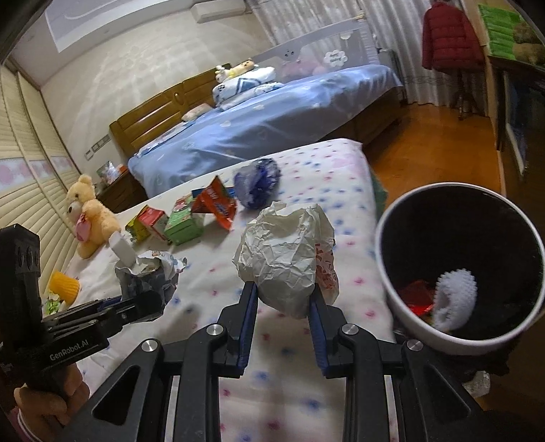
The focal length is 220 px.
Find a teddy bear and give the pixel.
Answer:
[89,214]

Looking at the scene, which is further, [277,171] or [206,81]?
[206,81]

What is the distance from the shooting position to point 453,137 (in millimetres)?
1084

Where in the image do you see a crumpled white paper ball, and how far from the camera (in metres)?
(285, 251), 0.108 metres

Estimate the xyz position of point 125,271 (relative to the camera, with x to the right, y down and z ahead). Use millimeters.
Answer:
(-125, 41, 154)

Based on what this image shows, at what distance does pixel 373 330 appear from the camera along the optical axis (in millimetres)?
121

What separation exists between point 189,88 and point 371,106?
7.298ft

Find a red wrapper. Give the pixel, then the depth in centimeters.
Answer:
(417, 293), 22.1 centimeters

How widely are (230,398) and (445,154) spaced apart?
1476mm

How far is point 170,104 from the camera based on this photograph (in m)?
2.191

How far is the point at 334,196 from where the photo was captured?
0.237m

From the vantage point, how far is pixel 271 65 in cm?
207.1

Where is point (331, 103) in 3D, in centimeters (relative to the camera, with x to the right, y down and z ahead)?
(27.0, -54.9, 89.5)

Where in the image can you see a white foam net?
(454, 293)

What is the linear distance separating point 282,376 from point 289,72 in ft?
8.403

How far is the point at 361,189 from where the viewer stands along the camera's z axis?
0.239 meters

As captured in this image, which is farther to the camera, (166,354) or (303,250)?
(303,250)

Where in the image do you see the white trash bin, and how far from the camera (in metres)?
(392, 290), 0.148 metres

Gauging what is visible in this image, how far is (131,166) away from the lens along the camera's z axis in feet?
5.871

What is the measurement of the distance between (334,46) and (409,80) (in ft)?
3.030

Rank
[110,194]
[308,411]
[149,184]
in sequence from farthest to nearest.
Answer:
[110,194] → [149,184] → [308,411]

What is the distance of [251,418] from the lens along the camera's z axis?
9.9 cm
